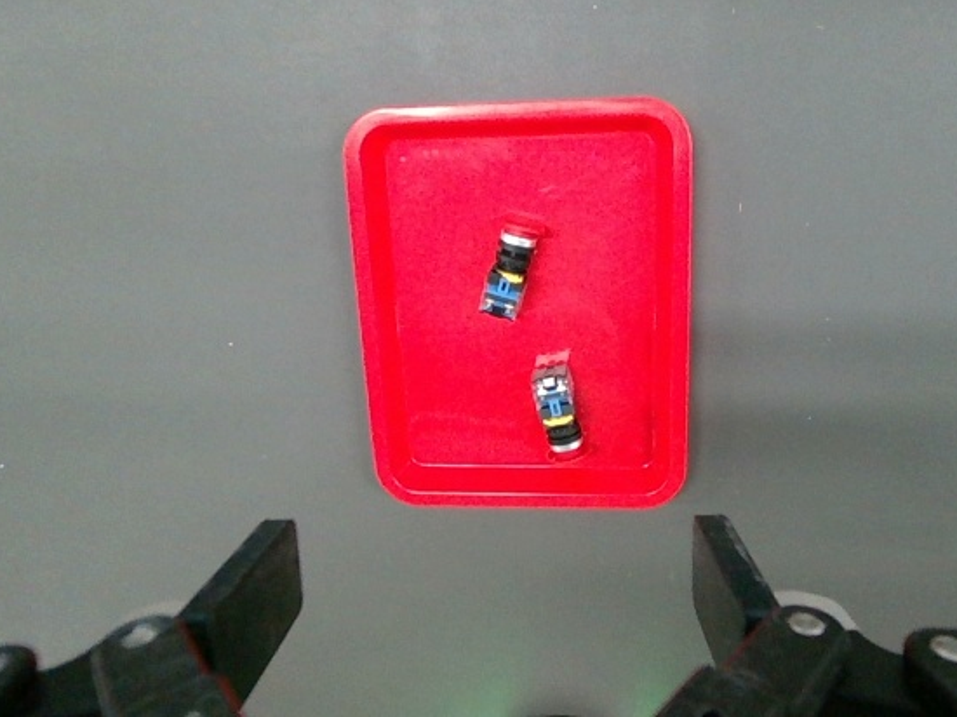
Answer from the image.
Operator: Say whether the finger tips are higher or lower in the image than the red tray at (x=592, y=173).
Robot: lower
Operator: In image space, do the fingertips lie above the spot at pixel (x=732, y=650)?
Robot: yes
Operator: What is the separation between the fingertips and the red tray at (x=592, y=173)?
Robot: 41 centimetres
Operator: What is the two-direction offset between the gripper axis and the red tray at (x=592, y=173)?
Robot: right 5 centimetres and up 13 centimetres
